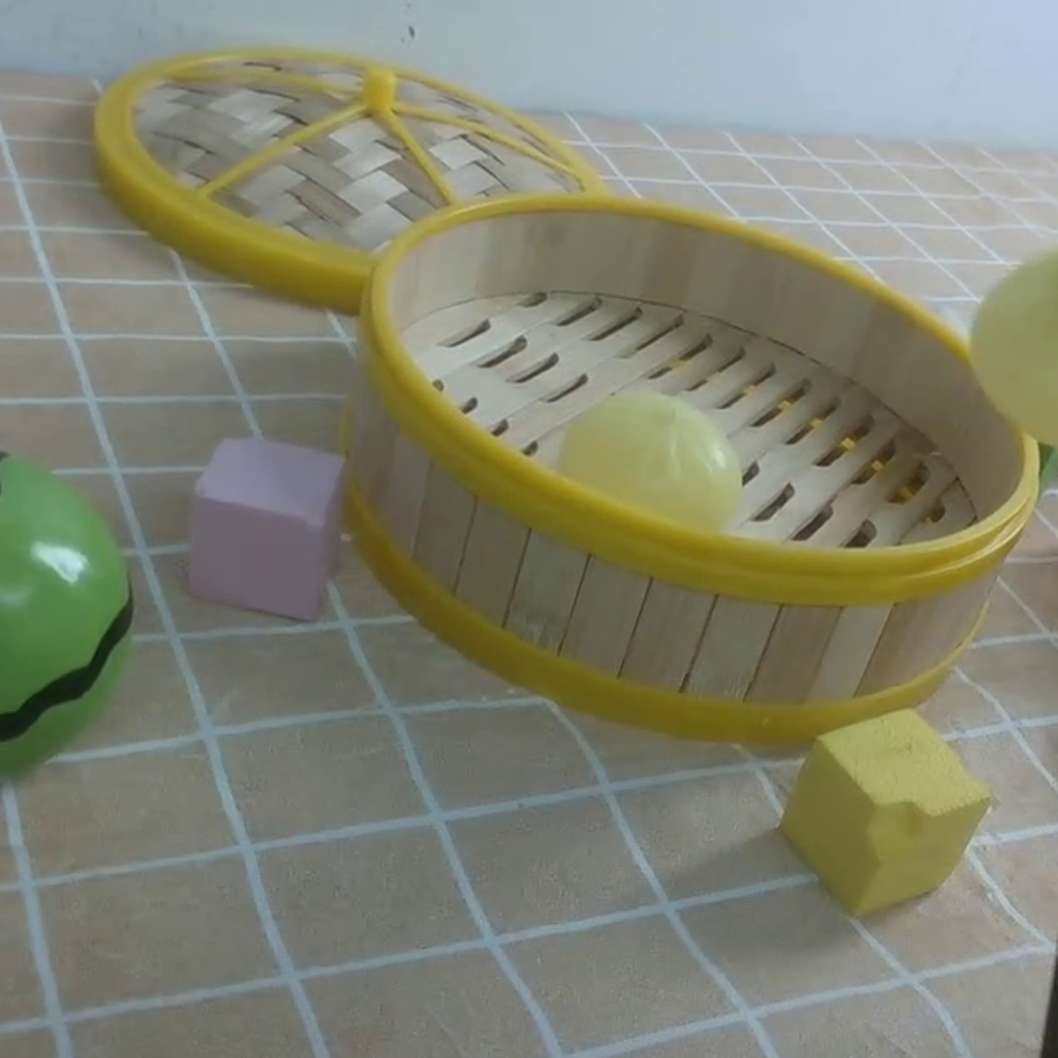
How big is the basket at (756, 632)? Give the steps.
Real size ~ 19.3 cm
Edge pixels: (361, 393), (1005, 554)
Apparent size = sqrt((1005 - 361)**2 + (554 - 393)**2) = 664 px
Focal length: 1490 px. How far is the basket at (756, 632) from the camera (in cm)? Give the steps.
Depth = focal length * real size / apparent size = 1490 * 19.3 / 664 = 43.3 cm
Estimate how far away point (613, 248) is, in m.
0.56
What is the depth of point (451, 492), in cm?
41.3
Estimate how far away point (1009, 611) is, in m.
0.52
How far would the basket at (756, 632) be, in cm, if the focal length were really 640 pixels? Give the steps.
Depth = focal length * real size / apparent size = 640 * 19.3 / 664 = 18.6 cm
